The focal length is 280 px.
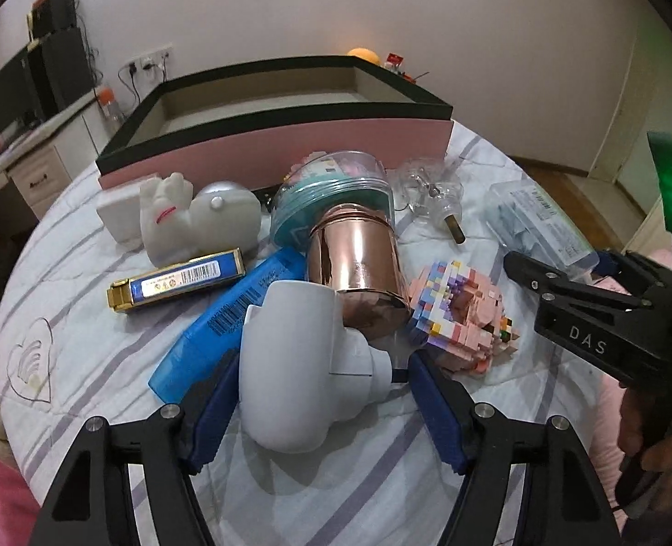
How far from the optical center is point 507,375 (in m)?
0.115

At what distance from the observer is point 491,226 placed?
0.588ft

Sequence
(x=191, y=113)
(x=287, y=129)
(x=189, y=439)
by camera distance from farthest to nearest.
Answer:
(x=191, y=113) → (x=287, y=129) → (x=189, y=439)

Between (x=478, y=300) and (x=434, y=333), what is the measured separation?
0.029m

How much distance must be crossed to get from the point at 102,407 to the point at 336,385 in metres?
0.119

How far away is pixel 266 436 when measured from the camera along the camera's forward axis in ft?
0.244

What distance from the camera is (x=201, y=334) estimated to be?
11.0 centimetres

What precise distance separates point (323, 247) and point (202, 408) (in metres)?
0.077

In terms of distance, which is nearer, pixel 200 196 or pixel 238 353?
pixel 238 353

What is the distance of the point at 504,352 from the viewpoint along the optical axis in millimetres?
122

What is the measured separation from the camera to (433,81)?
1.195 m

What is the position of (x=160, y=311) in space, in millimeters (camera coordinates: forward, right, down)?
(129, -93, 20)

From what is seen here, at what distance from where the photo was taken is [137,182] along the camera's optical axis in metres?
0.147

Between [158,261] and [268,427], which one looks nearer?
[268,427]

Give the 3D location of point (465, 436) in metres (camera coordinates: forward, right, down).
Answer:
(0.062, 0.036, 0.044)

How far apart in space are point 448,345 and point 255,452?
9.0cm

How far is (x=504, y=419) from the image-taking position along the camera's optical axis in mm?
63

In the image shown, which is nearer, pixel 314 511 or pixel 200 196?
pixel 314 511

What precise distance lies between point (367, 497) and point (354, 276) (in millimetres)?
88

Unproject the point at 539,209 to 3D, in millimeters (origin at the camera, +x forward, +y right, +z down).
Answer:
(156, 141, -45)

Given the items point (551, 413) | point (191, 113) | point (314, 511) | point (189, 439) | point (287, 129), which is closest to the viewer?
point (189, 439)

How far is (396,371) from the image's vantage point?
0.108 m

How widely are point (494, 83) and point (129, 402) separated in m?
1.944
